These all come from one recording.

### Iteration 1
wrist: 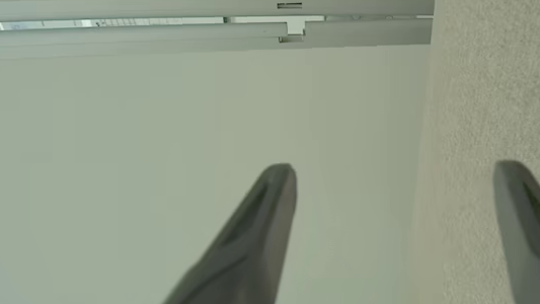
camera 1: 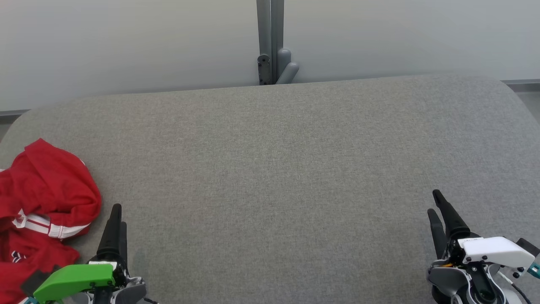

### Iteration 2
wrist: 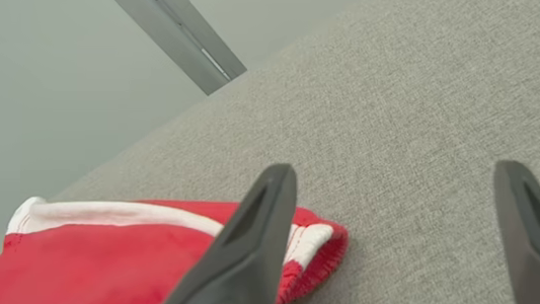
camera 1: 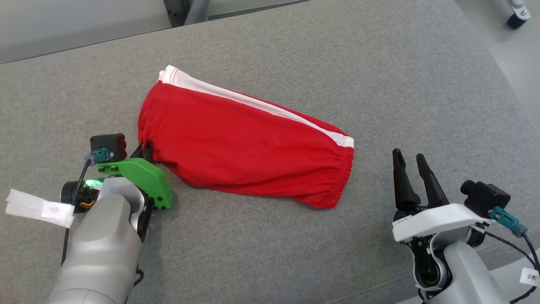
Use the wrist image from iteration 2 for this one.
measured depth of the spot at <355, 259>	19.7 cm.
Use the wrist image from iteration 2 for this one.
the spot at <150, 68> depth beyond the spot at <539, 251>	67.3 cm.
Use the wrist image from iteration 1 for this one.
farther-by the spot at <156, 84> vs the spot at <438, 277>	39.5 cm.
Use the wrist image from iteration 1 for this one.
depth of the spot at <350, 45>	73.8 cm.
